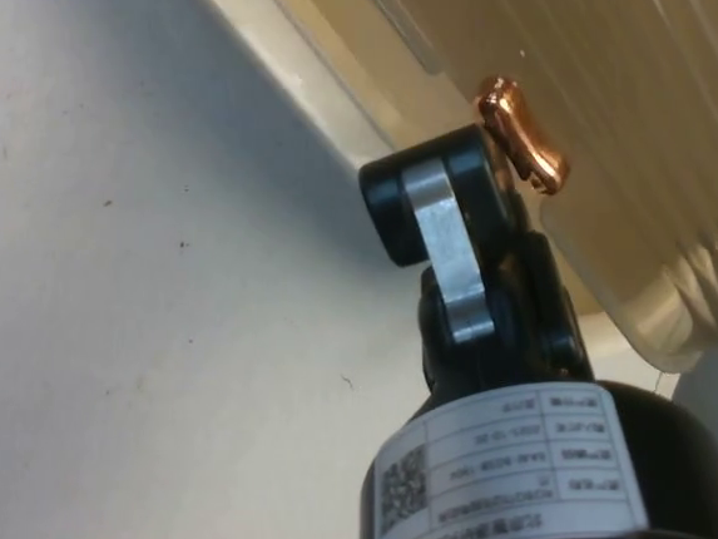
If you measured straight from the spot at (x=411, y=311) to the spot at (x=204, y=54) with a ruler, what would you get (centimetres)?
about 20.6 cm
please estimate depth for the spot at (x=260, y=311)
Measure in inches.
about 18.3 in
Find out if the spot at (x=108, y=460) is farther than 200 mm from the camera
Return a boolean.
true
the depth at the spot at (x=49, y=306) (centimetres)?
about 42.2 cm
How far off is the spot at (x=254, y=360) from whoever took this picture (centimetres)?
about 47.5 cm
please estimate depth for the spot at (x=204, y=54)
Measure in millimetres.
about 409 mm
